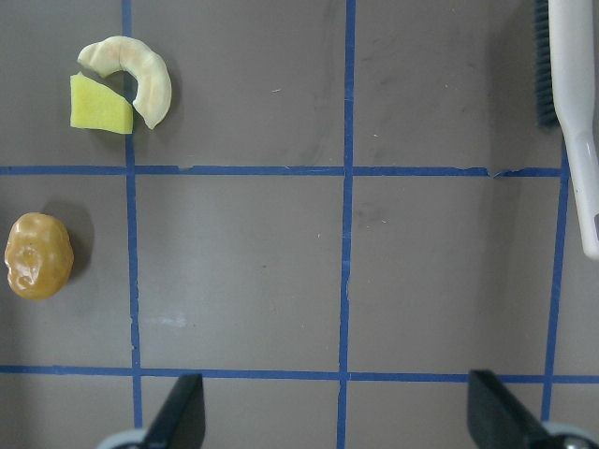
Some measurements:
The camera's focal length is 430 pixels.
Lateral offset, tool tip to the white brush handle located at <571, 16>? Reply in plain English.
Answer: My estimate is 23.6 cm right.
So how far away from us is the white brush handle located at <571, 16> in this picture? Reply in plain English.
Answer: 40.1 cm, roughly.
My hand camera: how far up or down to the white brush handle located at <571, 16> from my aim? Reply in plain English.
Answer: Move 22.7 cm up.
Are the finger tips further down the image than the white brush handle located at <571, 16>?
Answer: Yes.
